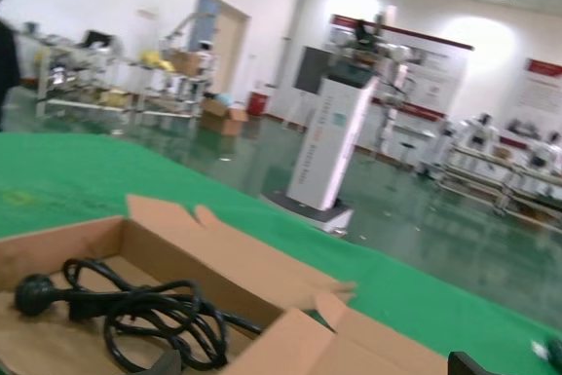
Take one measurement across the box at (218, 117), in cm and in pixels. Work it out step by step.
Real span ≈ 58.7 cm
Opposite edges: (203, 113), (242, 124)
Span in pixels = √((242 − 203)² + (124 − 113)²) = 41 px
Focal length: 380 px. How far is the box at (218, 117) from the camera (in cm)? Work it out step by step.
Depth = focal length × real span / span in pixels = 380 × 58.7 / 41 = 544.0 cm
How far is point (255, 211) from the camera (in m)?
0.777
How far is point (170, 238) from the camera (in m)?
0.464
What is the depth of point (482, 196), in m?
5.754
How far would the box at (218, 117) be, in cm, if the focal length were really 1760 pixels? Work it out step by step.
Depth = focal length × real span / span in pixels = 1760 × 58.7 / 41 = 2519.8 cm
